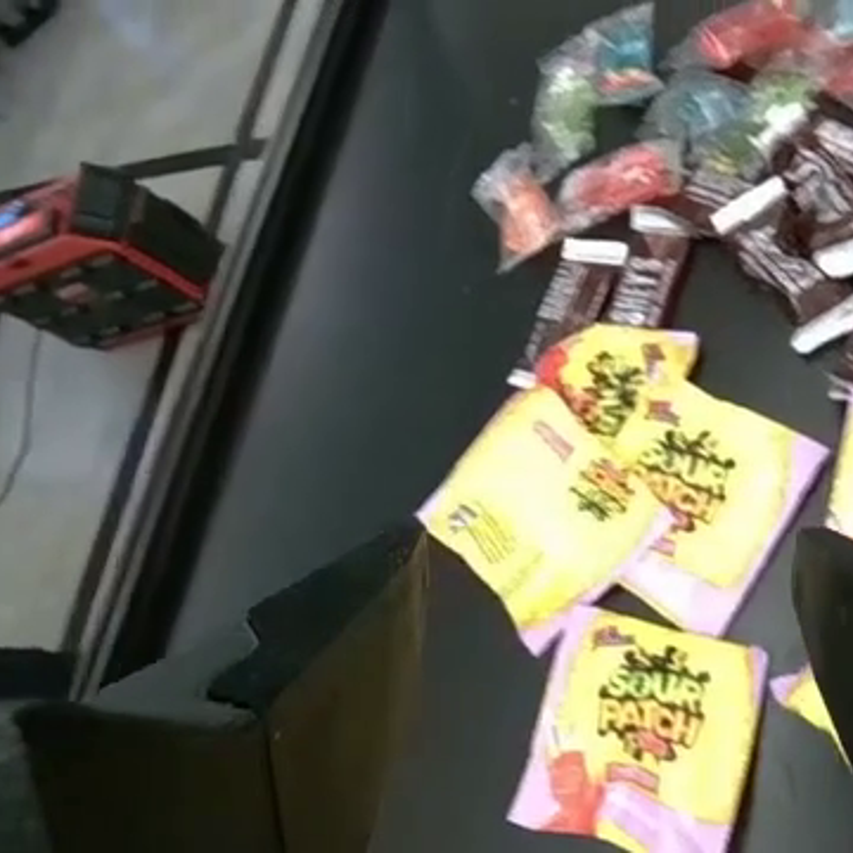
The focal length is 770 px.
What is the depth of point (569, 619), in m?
0.291
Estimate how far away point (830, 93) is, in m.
0.319
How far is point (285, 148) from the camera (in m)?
0.473
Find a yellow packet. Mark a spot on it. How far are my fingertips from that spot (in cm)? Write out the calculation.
Where the fingertips would meet: pixel (614, 567), depth ≈ 11.0 cm
Yellow packet: pixel (728, 465), depth ≈ 27.9 cm
Ahead = object depth - fingertip depth = 27.9 - 11.0 = 16.9 cm
Right of the fingertips ≈ 5.7 cm
Down from the fingertips ≈ -0.7 cm
Total distance = √(ahead² + right² + down²) = √(16.9² + 5.7² + (-0.7)²) = 17.8 cm
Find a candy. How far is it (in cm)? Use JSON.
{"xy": [512, 197], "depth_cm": 37.4}
